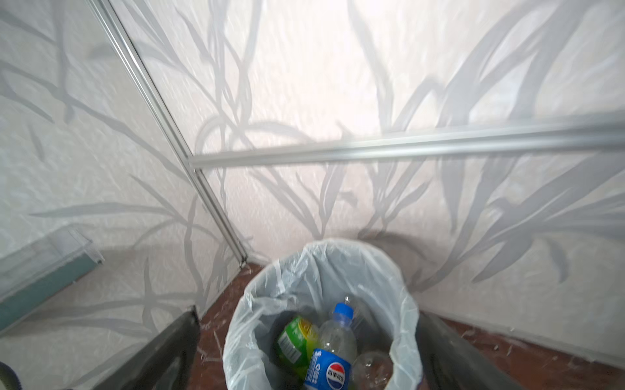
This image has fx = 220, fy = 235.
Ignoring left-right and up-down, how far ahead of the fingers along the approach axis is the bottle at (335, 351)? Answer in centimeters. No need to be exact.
approximately 12 centimeters
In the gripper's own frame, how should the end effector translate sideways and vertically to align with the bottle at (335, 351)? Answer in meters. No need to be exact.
right: 0.05 meters; down: 0.23 meters
